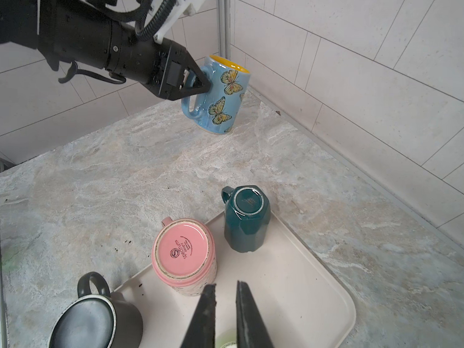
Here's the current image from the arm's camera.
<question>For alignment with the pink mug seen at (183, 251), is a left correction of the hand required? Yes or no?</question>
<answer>yes</answer>
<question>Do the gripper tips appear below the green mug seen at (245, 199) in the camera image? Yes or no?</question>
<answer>Yes.</answer>
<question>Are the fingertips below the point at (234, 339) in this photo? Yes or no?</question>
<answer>No.</answer>
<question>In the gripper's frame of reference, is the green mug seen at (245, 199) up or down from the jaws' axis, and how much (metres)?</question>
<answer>The gripper should go 0.088m down.</answer>
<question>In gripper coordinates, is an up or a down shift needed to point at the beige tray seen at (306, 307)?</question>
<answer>It's down in the gripper's frame.</answer>
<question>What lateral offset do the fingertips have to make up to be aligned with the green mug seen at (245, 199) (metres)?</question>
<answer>It's 0.035m to the right.</answer>
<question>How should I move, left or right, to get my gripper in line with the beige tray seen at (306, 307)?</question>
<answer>The answer is right.</answer>
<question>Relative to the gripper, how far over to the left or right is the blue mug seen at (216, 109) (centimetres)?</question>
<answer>Looks like 1.2cm to the left.</answer>
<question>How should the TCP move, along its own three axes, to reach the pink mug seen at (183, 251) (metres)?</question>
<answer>Go 0.054m to the left, 0.123m down and 0.149m forward.</answer>
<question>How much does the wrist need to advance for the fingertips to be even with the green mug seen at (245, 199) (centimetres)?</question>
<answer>Around 21.3cm to go.</answer>
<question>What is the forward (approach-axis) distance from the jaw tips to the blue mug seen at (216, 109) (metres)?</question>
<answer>About 0.319m, forward only.</answer>
